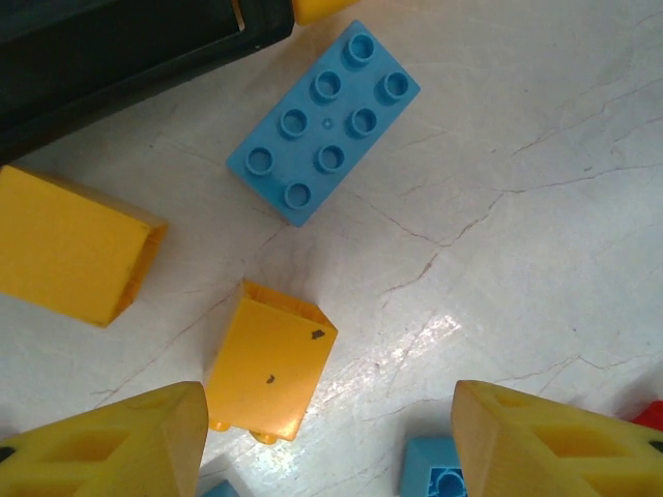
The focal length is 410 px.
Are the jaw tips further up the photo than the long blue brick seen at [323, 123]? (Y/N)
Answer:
N.
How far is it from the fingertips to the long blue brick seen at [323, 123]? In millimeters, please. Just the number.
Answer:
85
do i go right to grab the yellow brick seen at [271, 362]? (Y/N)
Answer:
N.
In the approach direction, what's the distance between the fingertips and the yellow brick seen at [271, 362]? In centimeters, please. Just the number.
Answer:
2.7
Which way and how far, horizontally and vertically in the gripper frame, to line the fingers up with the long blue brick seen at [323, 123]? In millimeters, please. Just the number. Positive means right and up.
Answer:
[-1, 51]
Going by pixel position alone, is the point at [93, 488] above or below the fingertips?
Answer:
Below.
